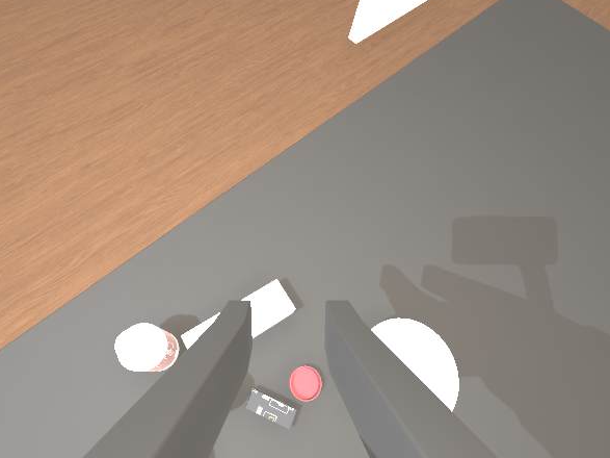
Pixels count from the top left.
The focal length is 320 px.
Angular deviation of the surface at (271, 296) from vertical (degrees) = 90
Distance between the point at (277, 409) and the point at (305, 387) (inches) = 1.9
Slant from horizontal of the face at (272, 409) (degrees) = 0
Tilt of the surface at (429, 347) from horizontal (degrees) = 84
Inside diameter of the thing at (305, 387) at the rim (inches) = 1.6
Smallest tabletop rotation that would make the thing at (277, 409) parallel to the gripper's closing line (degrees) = 23
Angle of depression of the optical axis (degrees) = 64
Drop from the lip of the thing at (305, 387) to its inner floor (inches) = 0.5
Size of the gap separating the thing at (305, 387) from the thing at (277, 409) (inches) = 0.5
